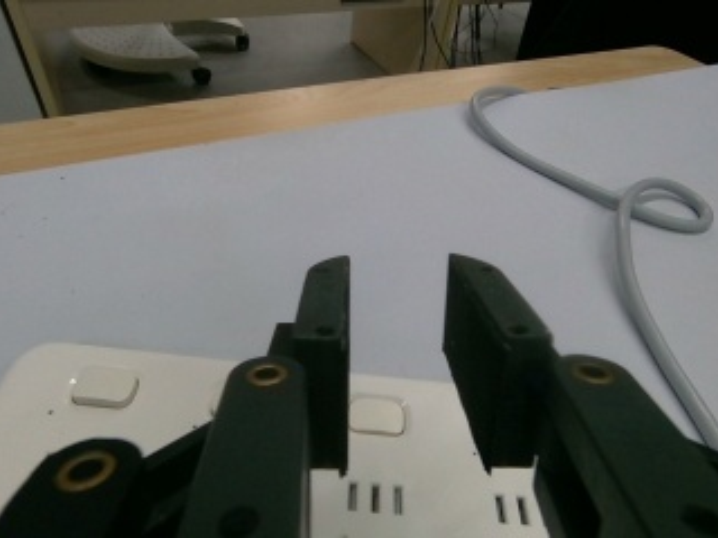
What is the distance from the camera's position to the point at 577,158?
0.34m

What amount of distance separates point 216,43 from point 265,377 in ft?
6.86

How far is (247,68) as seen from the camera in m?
1.75

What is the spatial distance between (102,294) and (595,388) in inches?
8.03

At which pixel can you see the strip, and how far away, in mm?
[41,413], 139 mm

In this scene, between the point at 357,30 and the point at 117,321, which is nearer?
the point at 117,321

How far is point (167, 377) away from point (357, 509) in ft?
0.23

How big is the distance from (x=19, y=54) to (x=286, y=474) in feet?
4.58

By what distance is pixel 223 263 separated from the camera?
232 millimetres

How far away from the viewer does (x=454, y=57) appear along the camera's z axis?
1656 mm

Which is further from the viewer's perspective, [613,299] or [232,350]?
[613,299]

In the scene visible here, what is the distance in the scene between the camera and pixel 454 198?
0.29m

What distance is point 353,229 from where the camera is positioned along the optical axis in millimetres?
260

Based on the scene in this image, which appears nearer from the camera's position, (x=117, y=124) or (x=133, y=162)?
(x=133, y=162)

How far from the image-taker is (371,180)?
295 mm

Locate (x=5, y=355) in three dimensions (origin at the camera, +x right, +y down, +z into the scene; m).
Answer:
(-0.137, 0.033, 0.184)

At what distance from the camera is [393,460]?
14.3 centimetres

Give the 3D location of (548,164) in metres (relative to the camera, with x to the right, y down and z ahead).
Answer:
(0.123, -0.068, 0.318)
